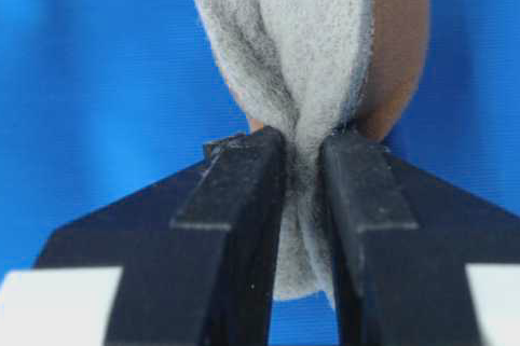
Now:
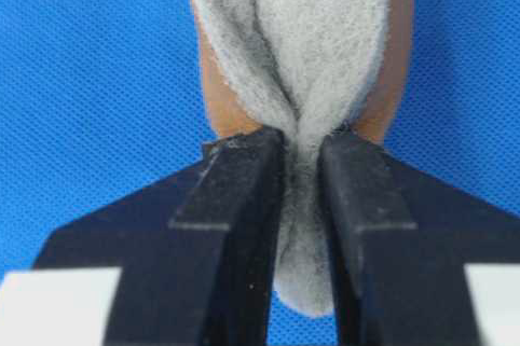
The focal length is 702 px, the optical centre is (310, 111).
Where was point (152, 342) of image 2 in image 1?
on the gripper
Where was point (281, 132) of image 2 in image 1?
moved
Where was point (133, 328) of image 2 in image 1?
on the gripper
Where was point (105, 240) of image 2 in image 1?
on the gripper
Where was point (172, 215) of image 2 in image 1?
on the gripper
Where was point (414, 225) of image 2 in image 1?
on the gripper
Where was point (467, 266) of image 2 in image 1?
on the gripper
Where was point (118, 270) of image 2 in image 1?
on the gripper
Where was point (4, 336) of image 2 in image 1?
on the gripper
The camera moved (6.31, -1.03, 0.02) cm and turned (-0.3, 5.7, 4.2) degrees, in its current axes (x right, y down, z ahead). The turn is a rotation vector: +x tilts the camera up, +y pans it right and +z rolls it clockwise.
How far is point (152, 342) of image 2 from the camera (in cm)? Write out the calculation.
Match in image 1: it moves with the camera, so can't triangulate
Depth ≈ 6.7 cm
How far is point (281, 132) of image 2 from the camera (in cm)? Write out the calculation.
Match in image 1: it moved, so can't triangulate
Depth ≈ 15.3 cm
